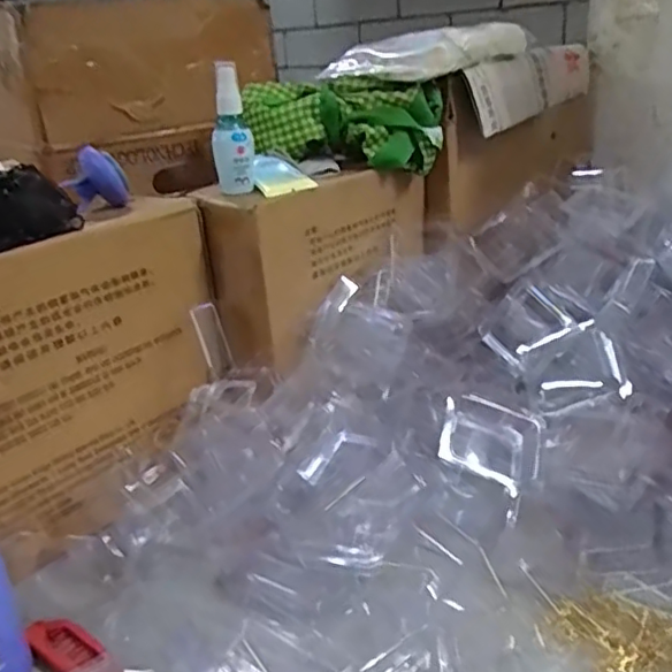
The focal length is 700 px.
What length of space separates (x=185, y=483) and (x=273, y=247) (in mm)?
232

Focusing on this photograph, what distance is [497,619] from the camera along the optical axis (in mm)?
515

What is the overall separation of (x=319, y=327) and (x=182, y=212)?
0.168m

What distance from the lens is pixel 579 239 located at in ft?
2.540

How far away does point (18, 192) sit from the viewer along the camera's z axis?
1.843ft

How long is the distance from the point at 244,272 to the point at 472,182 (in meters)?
0.319

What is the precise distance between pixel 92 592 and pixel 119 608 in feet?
0.095

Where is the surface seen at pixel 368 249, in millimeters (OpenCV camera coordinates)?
(37, -97, 785)

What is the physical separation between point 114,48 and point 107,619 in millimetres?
616

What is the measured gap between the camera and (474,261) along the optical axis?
75.7 centimetres

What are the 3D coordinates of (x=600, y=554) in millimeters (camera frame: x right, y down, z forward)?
(214, 177, 568)

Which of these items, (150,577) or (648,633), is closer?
(648,633)

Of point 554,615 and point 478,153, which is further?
point 478,153

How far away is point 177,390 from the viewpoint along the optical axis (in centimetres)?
69.6

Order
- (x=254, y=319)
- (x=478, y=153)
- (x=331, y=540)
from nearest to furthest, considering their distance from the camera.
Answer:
(x=331, y=540)
(x=254, y=319)
(x=478, y=153)

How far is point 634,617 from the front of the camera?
505 millimetres

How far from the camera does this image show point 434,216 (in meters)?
0.853

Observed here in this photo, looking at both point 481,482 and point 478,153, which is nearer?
point 481,482

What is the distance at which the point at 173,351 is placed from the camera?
685 mm

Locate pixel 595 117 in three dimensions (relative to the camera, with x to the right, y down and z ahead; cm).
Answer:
(38.7, -32.5, 104.3)

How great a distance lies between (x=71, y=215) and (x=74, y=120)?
1.025 feet

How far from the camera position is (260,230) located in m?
0.645

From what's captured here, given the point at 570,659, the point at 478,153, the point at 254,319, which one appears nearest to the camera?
the point at 570,659
